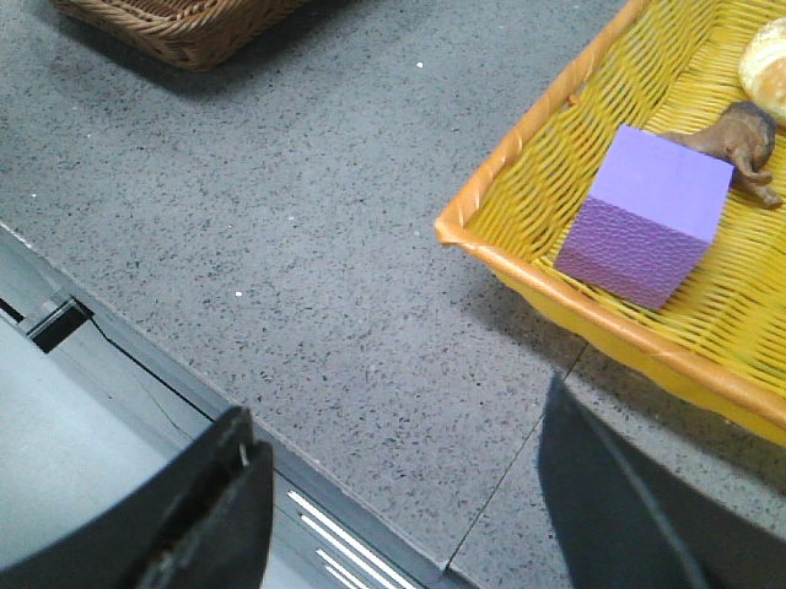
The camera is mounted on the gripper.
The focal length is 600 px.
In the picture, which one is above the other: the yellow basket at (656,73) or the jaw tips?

the yellow basket at (656,73)

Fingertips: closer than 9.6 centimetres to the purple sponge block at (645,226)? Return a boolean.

false

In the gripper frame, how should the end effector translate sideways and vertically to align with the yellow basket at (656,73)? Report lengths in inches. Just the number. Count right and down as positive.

(7.1, -2.3)

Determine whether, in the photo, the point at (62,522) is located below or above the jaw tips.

below

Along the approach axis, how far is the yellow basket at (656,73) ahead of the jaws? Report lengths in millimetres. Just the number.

351

